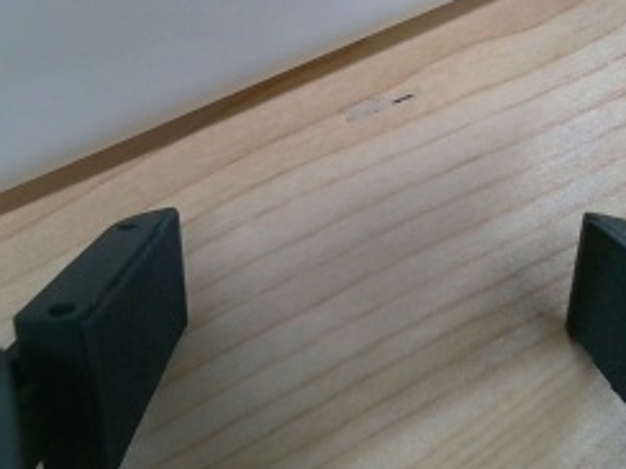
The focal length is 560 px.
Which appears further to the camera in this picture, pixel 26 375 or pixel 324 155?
pixel 324 155

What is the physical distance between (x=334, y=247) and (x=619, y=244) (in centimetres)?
5.3

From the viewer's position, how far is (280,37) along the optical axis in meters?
0.117

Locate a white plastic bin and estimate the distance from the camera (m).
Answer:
(98, 34), 0.097 m

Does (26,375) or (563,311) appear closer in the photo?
(26,375)

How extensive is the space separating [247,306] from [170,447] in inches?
1.10

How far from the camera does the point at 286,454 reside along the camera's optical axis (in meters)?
0.097

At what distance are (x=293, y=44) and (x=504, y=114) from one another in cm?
5.1

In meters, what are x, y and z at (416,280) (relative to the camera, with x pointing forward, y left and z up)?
(0.110, -0.021, -0.009)

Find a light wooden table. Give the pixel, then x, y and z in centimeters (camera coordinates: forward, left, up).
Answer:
(496, 203), at (11.7, -3.9, 0.7)

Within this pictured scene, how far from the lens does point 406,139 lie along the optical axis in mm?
125

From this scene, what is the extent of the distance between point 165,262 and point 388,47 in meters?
0.083

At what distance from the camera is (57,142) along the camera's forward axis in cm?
11.0

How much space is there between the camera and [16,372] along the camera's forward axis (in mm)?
65

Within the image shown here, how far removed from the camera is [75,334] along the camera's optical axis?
0.211 feet

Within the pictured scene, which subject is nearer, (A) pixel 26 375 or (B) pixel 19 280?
(A) pixel 26 375

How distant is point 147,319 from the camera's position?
81 millimetres

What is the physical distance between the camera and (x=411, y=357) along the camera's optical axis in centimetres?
10.3

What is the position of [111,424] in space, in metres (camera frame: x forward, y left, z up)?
(0.069, 0.025, -0.023)

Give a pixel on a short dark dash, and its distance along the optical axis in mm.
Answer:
[406,98], 130 mm
